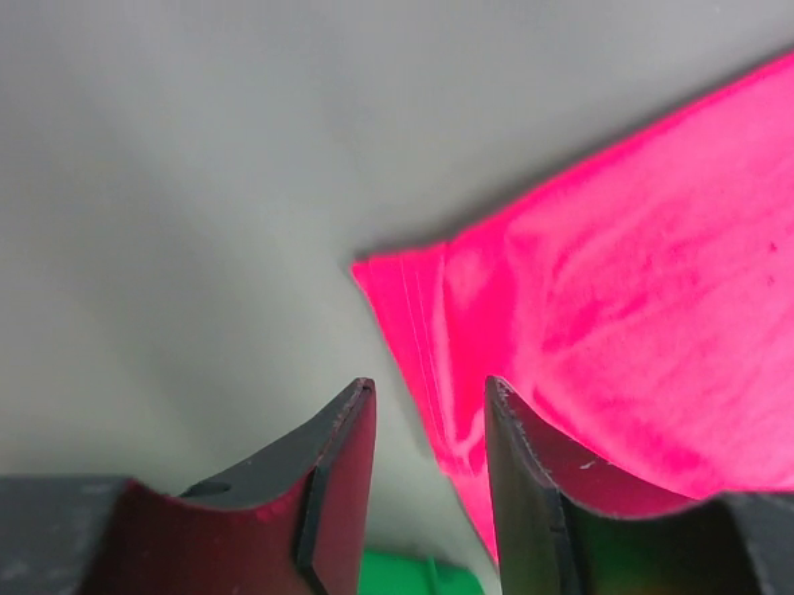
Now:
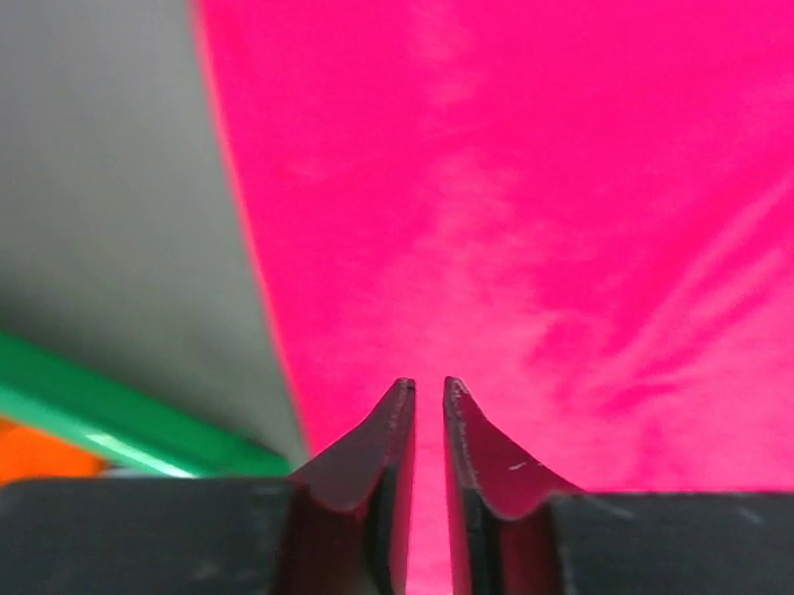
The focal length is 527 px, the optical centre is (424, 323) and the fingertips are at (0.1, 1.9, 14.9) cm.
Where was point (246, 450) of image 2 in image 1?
[439, 573]
